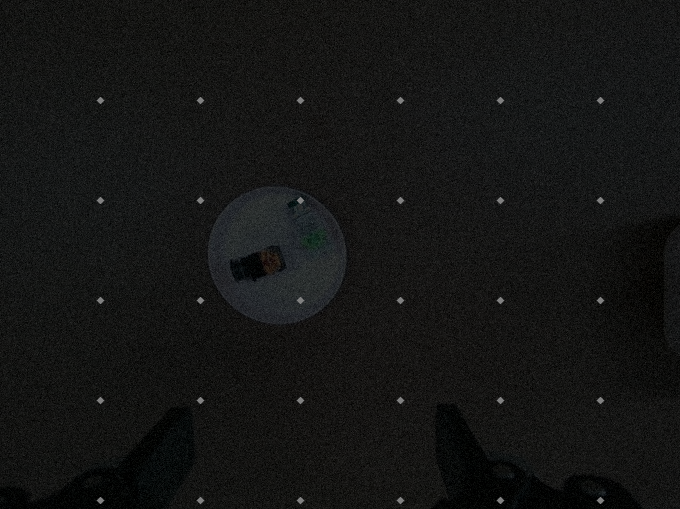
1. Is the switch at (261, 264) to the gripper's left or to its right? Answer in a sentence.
In the photo, the switch at (261, 264) is found to the left of the gripper.
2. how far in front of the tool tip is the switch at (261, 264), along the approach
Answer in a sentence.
Along the tool axis, the switch at (261, 264) sits beyond the tool tip by 37.5 centimeters.
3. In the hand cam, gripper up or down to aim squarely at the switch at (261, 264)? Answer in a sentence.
For the fingers to point right at the switch at (261, 264), the wrist-cam view says move up.
